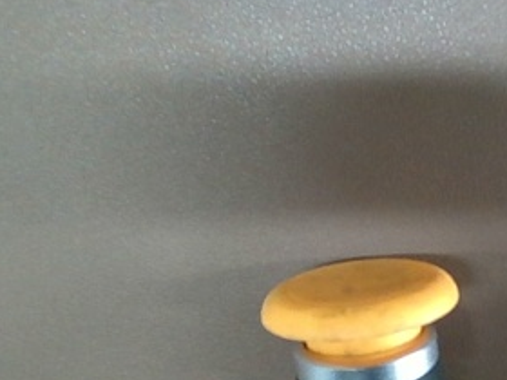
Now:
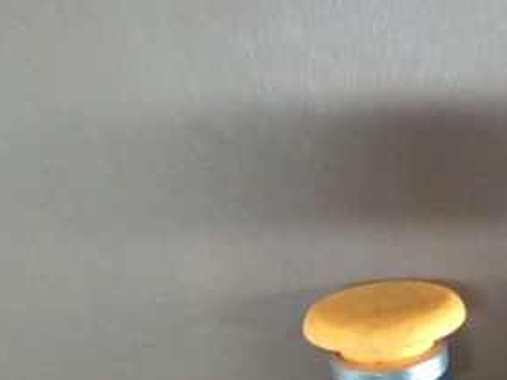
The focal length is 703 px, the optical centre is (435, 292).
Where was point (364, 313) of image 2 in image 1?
[327, 296]
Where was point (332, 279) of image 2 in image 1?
[292, 256]
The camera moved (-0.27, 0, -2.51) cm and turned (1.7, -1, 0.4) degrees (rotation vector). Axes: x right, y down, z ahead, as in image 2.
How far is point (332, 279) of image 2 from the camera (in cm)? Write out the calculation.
Same point in image 1: (292, 256)
Lens distortion: small
Without the rotation = (292, 256) rotated by (-1.7, 1, -0.4) degrees = (305, 278)
Shift in x = 305 - 332 = -27 px
Pixels from centre = 305 - 435 = -130 px
Depth = (focal length · move right - pixels from centre · move ahead) / shift = (703 · (-0.27) - (-130) · (-2.51)) / (-27) = (-189.81 - 326.3) / (-27) = -516.11 / (-27) = 19.1 cm
